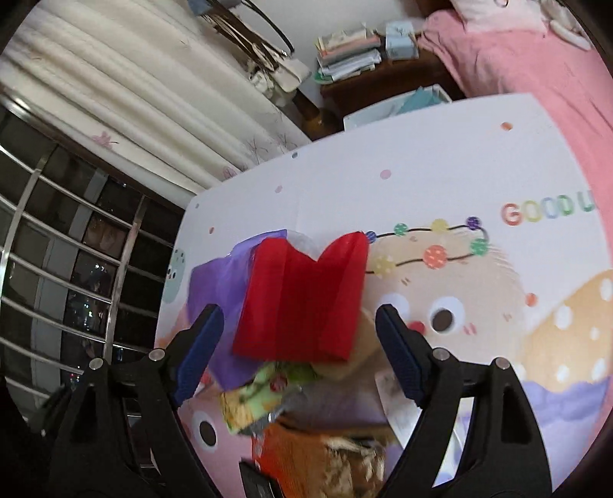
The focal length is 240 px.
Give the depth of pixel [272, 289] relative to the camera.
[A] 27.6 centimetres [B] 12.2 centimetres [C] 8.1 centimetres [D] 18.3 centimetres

D

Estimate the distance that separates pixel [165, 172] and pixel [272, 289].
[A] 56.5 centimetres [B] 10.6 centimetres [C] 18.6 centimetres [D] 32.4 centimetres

A

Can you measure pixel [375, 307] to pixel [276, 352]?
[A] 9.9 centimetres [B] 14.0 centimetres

A

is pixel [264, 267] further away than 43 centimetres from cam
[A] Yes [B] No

B

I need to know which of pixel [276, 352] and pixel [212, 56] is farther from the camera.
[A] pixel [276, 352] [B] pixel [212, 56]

B

